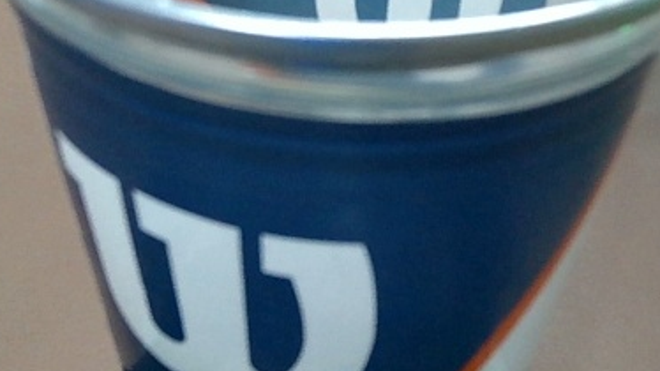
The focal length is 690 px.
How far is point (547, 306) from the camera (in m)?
0.295
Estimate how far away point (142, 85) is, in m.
0.068
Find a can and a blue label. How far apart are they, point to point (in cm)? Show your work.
Can: at (295, 235), depth ≈ 7.4 cm
Blue label: at (343, 262), depth ≈ 7.6 cm
Offset in the image plane ≈ 0.6 cm
Depth offset = 7.6 − 7.4 = 0.2 cm
Total distance = √(offset in the image plane² + depth offset²) = √(0.6² + 0.2²) = 0.6 cm
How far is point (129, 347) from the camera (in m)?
0.101
